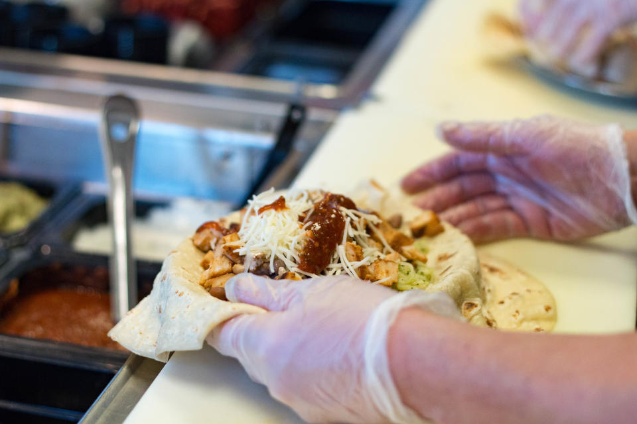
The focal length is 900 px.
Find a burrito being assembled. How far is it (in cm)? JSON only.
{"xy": [301, 254], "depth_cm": 62.1}
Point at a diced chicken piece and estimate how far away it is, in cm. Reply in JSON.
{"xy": [391, 236], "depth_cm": 68.1}
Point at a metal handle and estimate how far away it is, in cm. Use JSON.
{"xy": [120, 196], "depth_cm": 79.7}
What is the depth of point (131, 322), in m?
0.63
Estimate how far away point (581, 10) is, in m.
1.03
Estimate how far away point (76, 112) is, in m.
1.00
